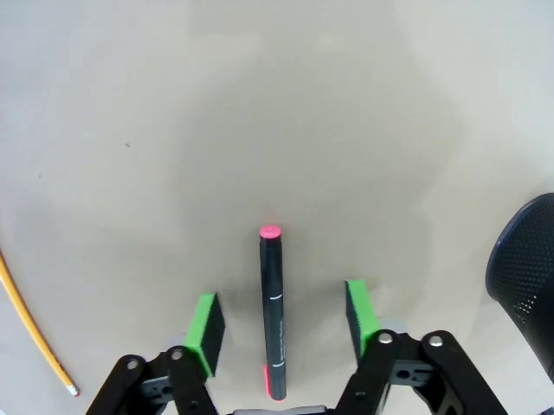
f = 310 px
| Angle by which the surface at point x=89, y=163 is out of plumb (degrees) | 90° |
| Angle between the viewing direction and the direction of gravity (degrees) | 25° |
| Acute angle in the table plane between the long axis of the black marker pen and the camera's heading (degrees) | 2° |
